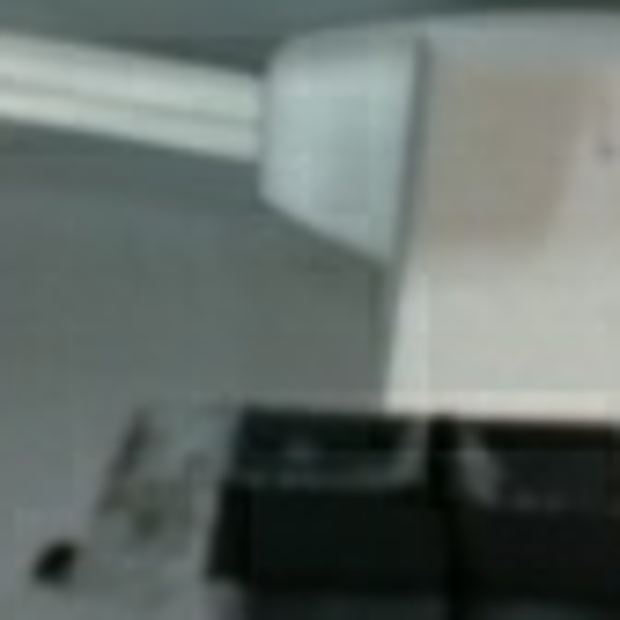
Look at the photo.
**Looking at this photo, what's the depth of point (394,394)? Roughly is fine.**
Roughly 8cm.

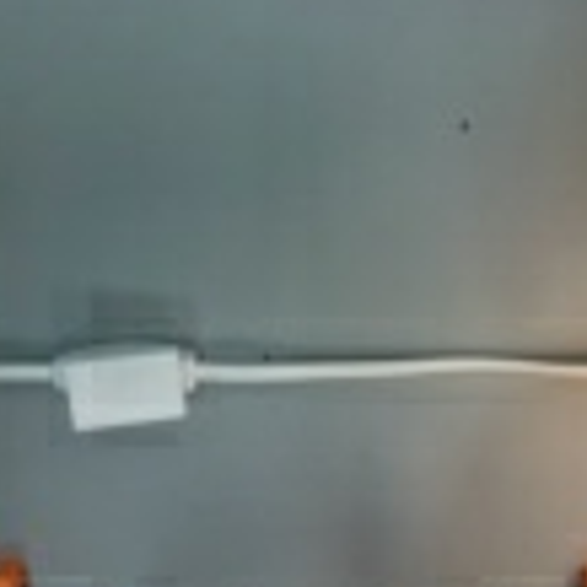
**Looking at this photo, what's the depth of the block near (121,385)? Roughly is fine.**
Roughly 32cm.

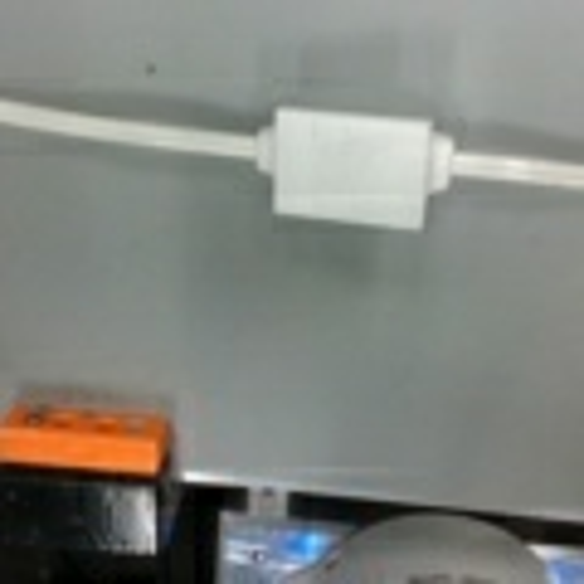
**Looking at this photo, what's the depth of the inline box near (347,167)? Roughly is fine.**
Roughly 21cm.

